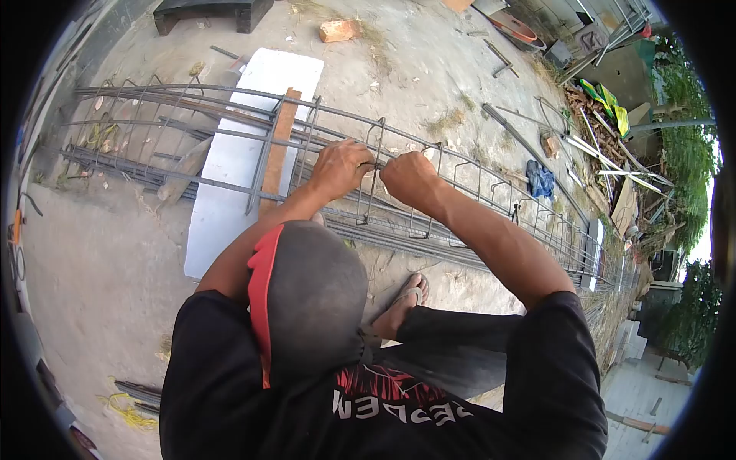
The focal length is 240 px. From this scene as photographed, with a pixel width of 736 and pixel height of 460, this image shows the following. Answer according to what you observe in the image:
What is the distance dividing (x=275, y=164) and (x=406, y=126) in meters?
0.495

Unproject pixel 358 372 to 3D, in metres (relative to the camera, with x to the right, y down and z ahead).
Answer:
(-0.015, 0.196, 0.279)

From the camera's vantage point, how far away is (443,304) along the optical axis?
79.0 cm

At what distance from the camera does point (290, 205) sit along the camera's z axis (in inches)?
13.98

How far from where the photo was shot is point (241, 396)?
0.467 feet

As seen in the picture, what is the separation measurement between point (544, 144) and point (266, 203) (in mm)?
1421

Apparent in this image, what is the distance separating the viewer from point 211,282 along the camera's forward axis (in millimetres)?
235

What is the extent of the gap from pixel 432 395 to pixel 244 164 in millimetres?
516

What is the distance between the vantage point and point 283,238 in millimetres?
188

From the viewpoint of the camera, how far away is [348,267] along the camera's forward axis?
0.192m

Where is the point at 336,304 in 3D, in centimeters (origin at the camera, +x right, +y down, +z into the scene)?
(-2.6, 6.0, 18.0)

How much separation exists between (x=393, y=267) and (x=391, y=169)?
0.411 metres

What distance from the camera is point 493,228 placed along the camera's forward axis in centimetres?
28.1

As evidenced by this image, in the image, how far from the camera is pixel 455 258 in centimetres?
78.9

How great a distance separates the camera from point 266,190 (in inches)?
15.53

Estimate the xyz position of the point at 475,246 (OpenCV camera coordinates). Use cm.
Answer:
(14.7, 2.4, 30.5)

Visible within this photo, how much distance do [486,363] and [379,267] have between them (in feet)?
1.396
